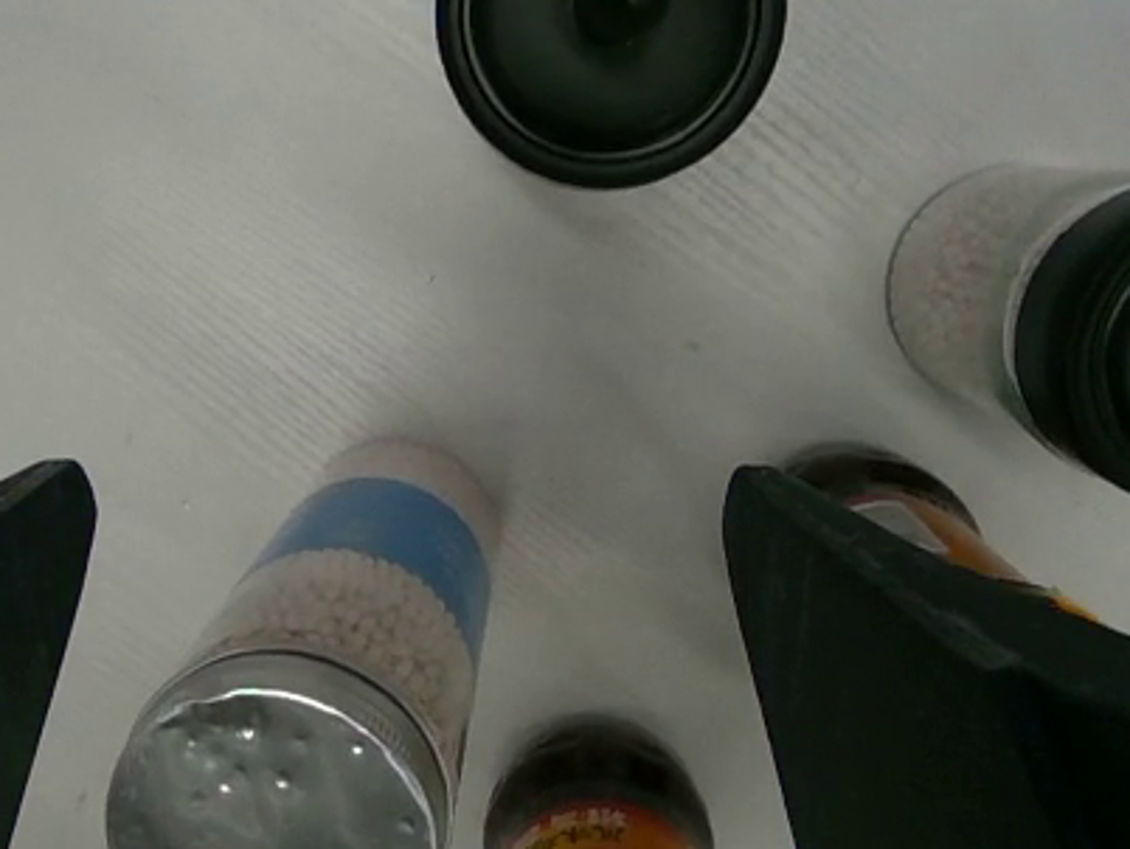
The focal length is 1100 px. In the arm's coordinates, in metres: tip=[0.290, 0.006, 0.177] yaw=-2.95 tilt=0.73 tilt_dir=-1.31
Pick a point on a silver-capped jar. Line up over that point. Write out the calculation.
Silver-capped jar: pixel (285, 777)
Spot straight below the gripper: (465, 329)
Error right in the picture ≈ -0.022 m
Error up in the picture ≈ -0.055 m
Picture right, in the arm's axes = (cos(yaw), sin(yaw)) = (cos(-2.95), sin(-2.95)) = (-0.982, -0.190)
Picture up, in the arm's axes = (-sin(yaw), cos(yaw)) = (0.190, -0.982)
Move = error right × picture right + error up × picture up = -0.022 × (-0.982, -0.190) + (-0.055) × (0.190, -0.982) = (0.011, 0.058) m
Goal = tip + move = (0.290, 0.006) + (0.011, 0.058) = (0.301, 0.064) m
Length of the move = √(0.011² + 0.058²) = 0.059 m
Lined up already (within 0.02 m)? 0.059 ≥ 0.02, so no
